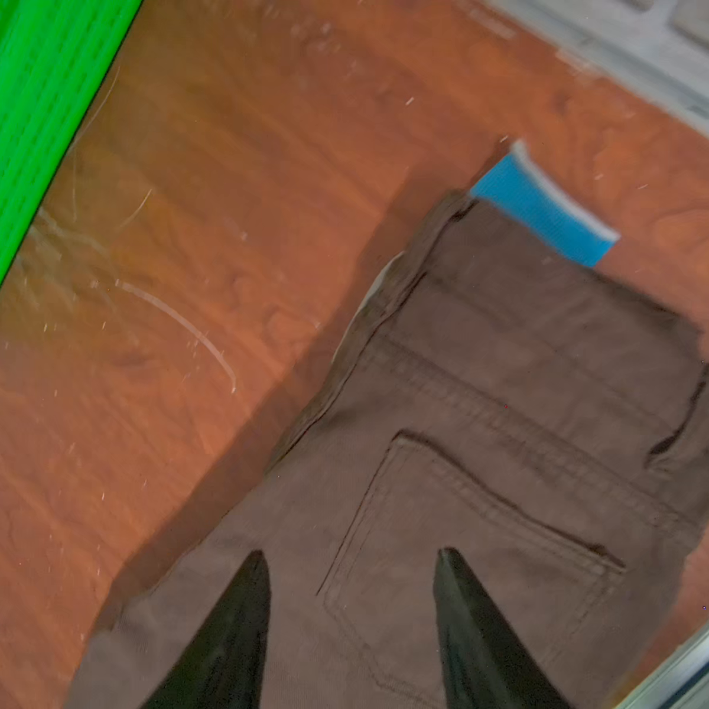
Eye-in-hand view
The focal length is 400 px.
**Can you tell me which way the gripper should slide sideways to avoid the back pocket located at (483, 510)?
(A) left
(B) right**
A

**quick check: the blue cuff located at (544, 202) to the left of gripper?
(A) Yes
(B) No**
B

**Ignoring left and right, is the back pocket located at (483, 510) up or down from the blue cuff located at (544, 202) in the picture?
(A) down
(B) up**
A

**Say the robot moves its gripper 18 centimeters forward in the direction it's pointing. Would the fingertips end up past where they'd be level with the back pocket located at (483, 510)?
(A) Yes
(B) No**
A

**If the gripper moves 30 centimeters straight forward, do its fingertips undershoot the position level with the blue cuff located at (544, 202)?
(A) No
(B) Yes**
A

